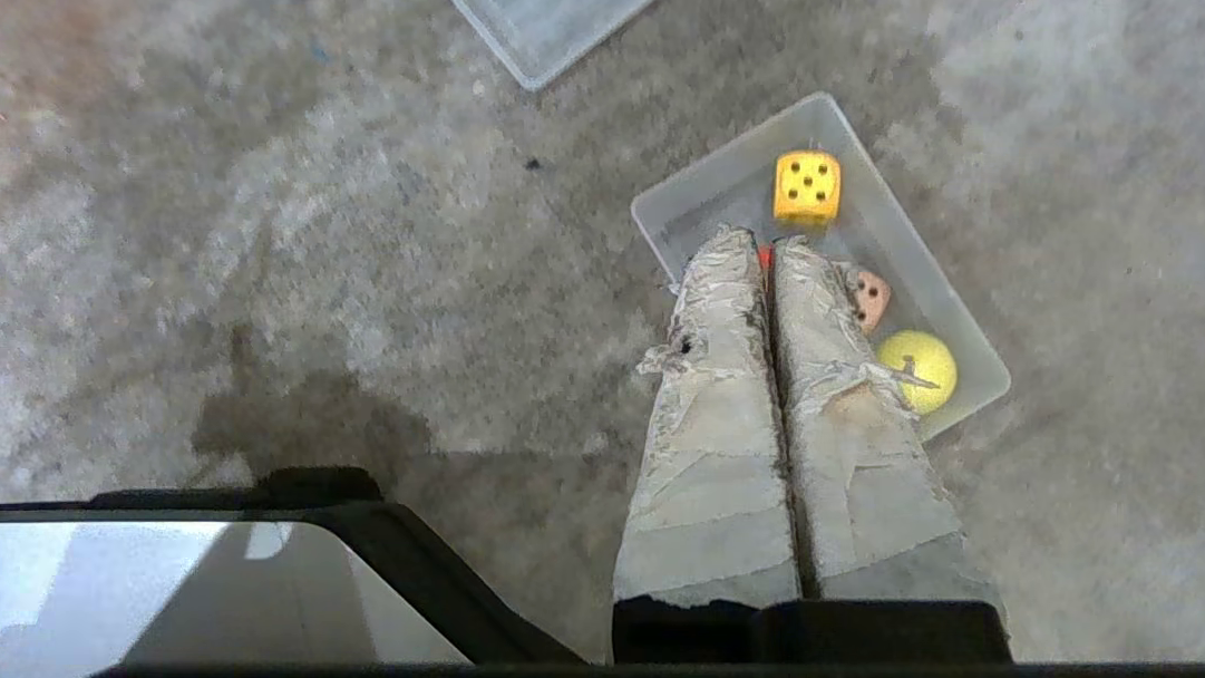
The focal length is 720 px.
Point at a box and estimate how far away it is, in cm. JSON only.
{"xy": [709, 216], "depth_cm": 62.9}
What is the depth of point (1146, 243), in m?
0.610
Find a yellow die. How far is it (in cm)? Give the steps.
Location: (807, 187)
Edge pixels: (804, 226), (810, 151)
Span in the image = sqrt((810 - 804)^2 + (226 - 151)^2) = 75 px
True span: about 6.0 cm
Distance = focal length * true span / span in the image = 720 * 6.0 / 75 = 57.6 cm
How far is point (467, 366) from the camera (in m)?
0.627
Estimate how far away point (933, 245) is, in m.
0.616
